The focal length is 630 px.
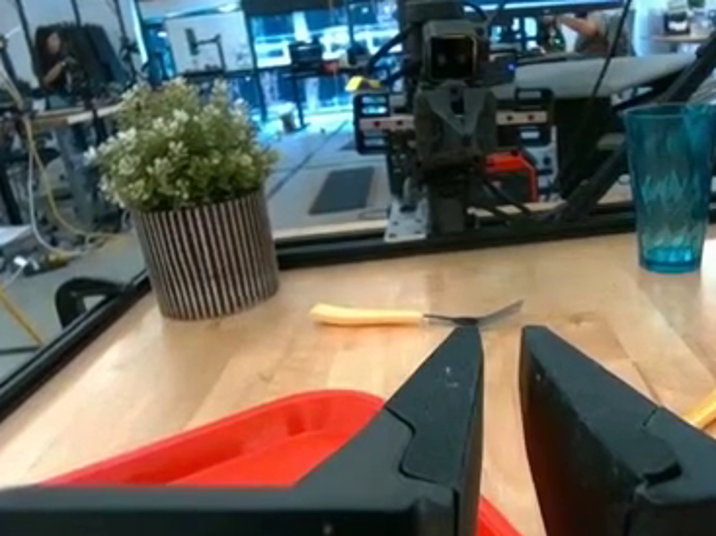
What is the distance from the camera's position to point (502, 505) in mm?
347

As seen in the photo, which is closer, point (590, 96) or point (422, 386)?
point (422, 386)

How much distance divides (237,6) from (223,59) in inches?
17.59

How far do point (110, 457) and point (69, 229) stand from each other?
4.56 m

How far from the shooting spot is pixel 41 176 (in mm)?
4767

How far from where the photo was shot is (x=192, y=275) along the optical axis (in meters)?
0.66

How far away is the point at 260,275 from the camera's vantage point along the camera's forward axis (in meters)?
0.70

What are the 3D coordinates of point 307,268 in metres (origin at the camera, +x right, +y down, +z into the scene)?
(-0.059, -0.001, 0.792)

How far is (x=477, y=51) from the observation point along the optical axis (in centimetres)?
56.2

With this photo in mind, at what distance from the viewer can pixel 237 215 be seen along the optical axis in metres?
0.66

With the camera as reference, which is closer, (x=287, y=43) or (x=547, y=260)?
(x=547, y=260)

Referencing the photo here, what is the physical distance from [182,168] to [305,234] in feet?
0.87

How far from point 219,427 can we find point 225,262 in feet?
0.84

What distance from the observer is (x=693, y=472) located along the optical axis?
55 mm

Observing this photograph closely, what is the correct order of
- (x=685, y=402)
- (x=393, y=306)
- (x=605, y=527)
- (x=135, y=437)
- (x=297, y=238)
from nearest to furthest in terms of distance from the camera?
(x=605, y=527) < (x=685, y=402) < (x=135, y=437) < (x=393, y=306) < (x=297, y=238)

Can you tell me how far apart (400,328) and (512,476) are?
0.763 ft

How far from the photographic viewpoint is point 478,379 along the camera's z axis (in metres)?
0.08

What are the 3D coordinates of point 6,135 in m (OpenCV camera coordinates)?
(-2.388, -0.921, 4.696)

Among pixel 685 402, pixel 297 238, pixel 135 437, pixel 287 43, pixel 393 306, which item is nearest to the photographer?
pixel 685 402

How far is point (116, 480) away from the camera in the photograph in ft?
1.37

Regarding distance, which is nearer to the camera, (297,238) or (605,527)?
(605,527)

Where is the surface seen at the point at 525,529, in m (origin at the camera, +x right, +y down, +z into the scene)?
(0.089, 0.138, 0.328)

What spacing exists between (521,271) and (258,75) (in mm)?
5123
